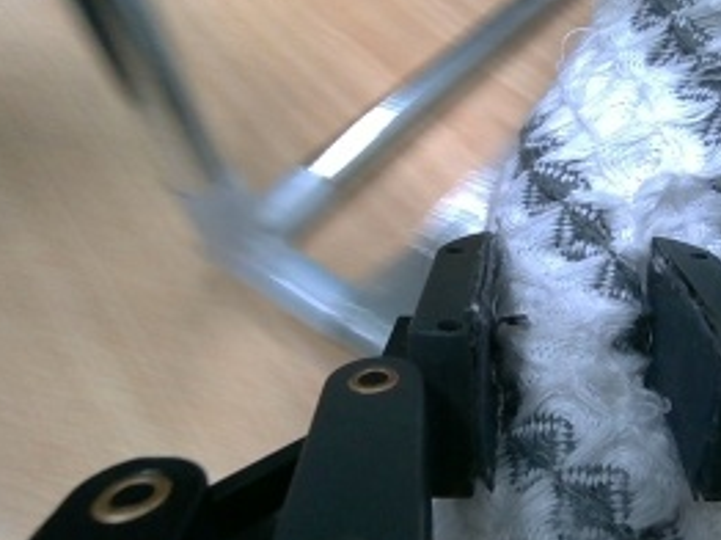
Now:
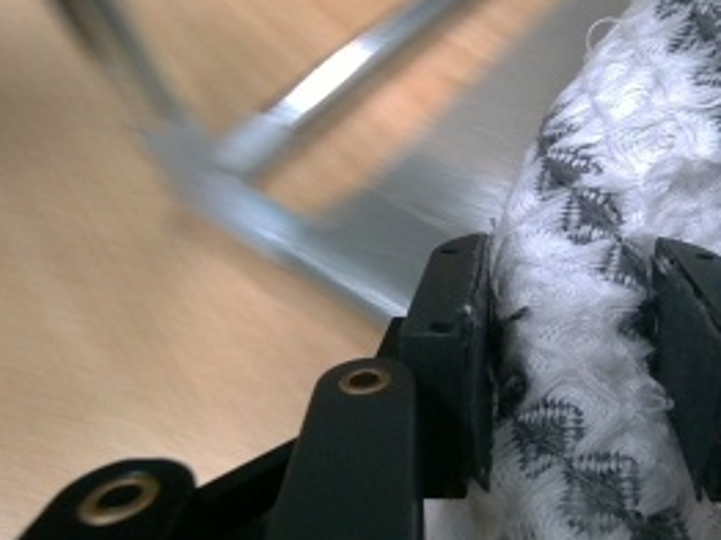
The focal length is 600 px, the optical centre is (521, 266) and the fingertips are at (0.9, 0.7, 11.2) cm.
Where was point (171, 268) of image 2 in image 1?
[213, 335]
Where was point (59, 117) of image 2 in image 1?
[97, 160]
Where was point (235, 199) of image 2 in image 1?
[276, 262]
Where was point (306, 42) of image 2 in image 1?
[354, 84]
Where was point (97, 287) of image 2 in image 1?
[141, 351]
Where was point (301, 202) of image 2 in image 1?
[347, 262]
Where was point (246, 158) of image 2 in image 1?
[288, 215]
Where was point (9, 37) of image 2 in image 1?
[41, 72]
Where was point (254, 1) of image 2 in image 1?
[297, 37]
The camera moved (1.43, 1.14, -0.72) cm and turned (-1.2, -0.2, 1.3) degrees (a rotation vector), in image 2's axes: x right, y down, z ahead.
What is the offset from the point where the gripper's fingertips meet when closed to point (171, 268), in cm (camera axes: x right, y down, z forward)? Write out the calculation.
In image 1: (213, 335)
Lens distortion: small
With the camera's turn undone = (213, 335) rotated by (1.2, 0.2, -1.3) degrees = (218, 329)
Shift in y = 329 - 268 = 61 px
Pixels from centre = 329 - 266 = 63 px
Depth = (focal length * move down - pixels from centre * move ahead) / shift = (600 * 1.14 - 63 * (-0.72)) / 61 = (684 - (-45.36)) / 61 = 729.36 / 61 = 12.0 cm
Right of the camera = (x - centre x) * depth / focal length = (171 - 521) * 12.0 / 600 = -7.0 cm
Down from the camera = (y - centre y) * depth / focal length = (268 - 266) * 12.0 / 600 = 0.0 cm
Offset = (right, down, depth) - fingertips = (-7.0, 0.0, 12.0) - (0.9, 0.7, 11.2) = (-7.9, -0.7, 0.8) cm
Between the fingers? no
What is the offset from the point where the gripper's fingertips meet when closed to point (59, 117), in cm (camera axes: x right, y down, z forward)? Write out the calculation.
In image 1: (97, 160)
Lens distortion: small
With the camera's turn undone = (97, 160) rotated by (1.2, 0.2, -1.3) degrees = (96, 157)
Shift in y = 157 - 117 = 40 px
Pixels from centre = 157 - 266 = -109 px
Depth = (focal length * move down - pixels from centre * move ahead) / shift = (600 * 1.14 - (-109) * (-0.72)) / 40 = (684 - 78.48) / 40 = 605.52 / 40 = 15.1 cm
Right of the camera ~ -11.8 cm
Down from the camera ~ -3.8 cm
Offset = (right, down, depth) - fingertips = (-11.8, -3.8, 15.1) - (0.9, 0.7, 11.2) = (-12.7, -4.5, 3.9) cm
Between the fingers? no
